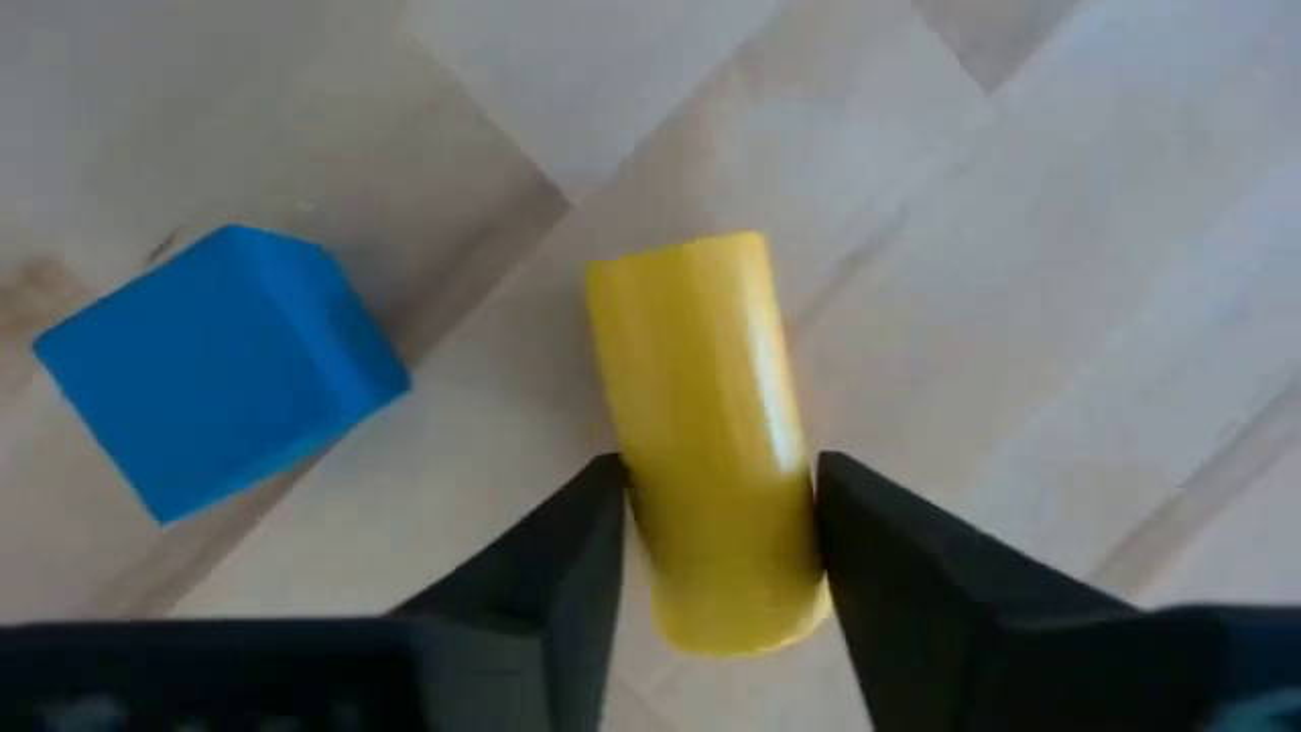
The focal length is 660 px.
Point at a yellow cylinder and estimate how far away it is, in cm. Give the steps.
Pixel: (684, 314)
Opposite edges: (671, 249), (751, 652)
Size in pixels = sqrt((751 - 671)^2 + (652 - 249)^2) = 411 px
Physical size ≈ 6.1 cm
Depth = focal length * physical size / size in pixels = 660 * 6.1 / 411 = 9.8 cm
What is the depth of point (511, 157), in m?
0.116
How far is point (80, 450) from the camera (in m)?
0.113
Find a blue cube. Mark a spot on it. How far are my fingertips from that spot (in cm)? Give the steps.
Where the fingertips would meet: pixel (726, 481), depth ≈ 10.9 cm
Blue cube: pixel (228, 362), depth ≈ 8.5 cm
Forward = object depth - fingertip depth = 8.5 - 10.9 = -2.4 cm
Right of the fingertips ≈ -6.7 cm
Down from the fingertips ≈ -1.9 cm
Straight-line distance = sqrt(forward^2 + right^2 + down^2) = sqrt((-2.4)^2 + (-6.7)^2 + (-1.9)^2) = 7.4 cm
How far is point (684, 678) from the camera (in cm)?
12.5
